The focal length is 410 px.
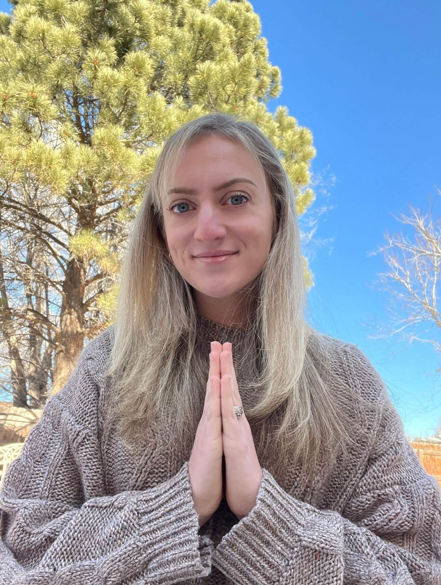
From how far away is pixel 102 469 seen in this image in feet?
2.66

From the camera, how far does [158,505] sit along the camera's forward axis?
67 centimetres

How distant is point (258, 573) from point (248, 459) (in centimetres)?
17

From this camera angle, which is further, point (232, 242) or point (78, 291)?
point (78, 291)

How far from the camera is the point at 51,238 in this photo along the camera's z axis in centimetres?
390

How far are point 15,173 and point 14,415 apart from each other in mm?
3129

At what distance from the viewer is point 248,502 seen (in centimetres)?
66

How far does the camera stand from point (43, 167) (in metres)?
3.01

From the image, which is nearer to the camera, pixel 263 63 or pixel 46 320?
pixel 46 320

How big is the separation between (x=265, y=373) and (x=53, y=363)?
13.2ft

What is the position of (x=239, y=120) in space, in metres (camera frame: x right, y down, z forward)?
(0.04, -0.41, 0.97)

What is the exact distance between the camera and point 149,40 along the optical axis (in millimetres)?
3967

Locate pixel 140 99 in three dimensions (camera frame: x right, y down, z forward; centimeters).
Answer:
(-67, -162, 347)

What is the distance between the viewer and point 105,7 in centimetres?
378

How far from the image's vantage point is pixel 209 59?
13.7 ft

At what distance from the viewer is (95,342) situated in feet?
3.30

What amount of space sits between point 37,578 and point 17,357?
471 cm

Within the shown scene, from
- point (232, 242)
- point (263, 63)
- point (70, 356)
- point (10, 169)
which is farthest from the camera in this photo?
point (263, 63)

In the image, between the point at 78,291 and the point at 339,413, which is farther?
the point at 78,291

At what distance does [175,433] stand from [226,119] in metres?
0.66

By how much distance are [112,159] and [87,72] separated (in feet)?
2.63

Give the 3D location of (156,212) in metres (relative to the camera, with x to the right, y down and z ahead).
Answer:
(-0.15, -0.19, 0.98)

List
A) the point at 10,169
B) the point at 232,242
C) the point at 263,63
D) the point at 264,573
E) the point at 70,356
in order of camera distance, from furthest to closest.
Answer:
the point at 263,63
the point at 70,356
the point at 10,169
the point at 232,242
the point at 264,573
